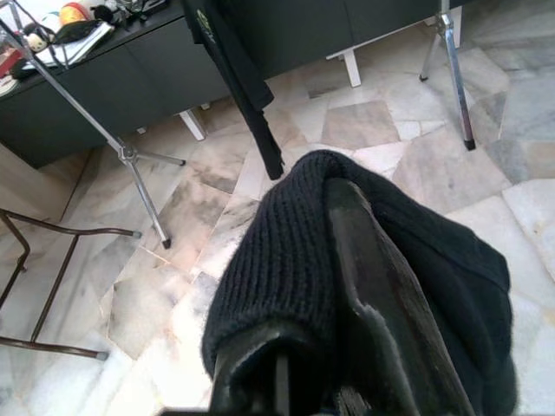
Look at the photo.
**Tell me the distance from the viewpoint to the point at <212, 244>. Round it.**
119 centimeters.

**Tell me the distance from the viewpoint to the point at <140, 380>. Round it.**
100 centimeters.

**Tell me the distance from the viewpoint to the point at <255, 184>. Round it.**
128 centimeters.

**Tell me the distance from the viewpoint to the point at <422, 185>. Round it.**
103 centimeters.

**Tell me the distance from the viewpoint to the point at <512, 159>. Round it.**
97 centimeters.

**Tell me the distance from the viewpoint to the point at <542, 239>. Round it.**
84 centimeters.

